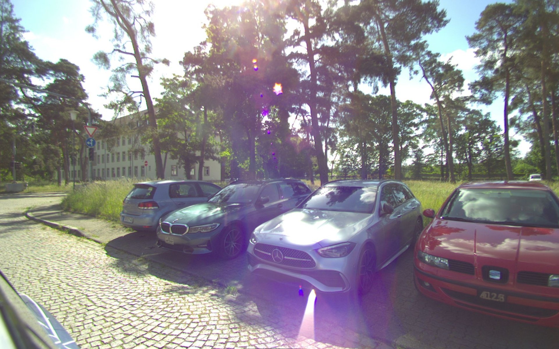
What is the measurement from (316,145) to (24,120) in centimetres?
3750

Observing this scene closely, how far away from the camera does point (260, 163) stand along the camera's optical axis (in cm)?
2952

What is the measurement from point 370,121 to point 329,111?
42.2 m

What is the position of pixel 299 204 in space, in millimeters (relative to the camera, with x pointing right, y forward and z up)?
(459, 5515, -575)

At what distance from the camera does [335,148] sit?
14.8 m

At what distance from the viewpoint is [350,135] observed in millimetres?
13654

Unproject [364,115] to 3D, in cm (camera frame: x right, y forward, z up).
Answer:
(415, 1352, 263)

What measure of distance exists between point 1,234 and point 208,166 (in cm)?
6046

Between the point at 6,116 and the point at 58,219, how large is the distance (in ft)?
123

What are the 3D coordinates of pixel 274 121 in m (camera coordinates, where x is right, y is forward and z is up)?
(-0.03, 27.26, 4.77)

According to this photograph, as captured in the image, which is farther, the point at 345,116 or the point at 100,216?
the point at 345,116

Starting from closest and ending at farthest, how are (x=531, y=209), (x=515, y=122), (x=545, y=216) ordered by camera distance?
1. (x=545, y=216)
2. (x=531, y=209)
3. (x=515, y=122)

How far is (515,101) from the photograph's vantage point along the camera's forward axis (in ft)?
135

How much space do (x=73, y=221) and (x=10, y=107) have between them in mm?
40237

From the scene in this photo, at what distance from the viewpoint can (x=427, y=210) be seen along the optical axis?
449 cm

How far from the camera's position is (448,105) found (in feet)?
158

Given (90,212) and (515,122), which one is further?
(515,122)

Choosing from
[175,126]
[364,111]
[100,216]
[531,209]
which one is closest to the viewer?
[531,209]

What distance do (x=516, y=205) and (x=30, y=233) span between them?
11.8 metres

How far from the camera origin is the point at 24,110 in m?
34.9

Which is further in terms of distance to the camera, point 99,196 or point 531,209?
point 99,196

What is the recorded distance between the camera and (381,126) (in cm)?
4948

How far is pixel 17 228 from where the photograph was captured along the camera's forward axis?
9.31 m
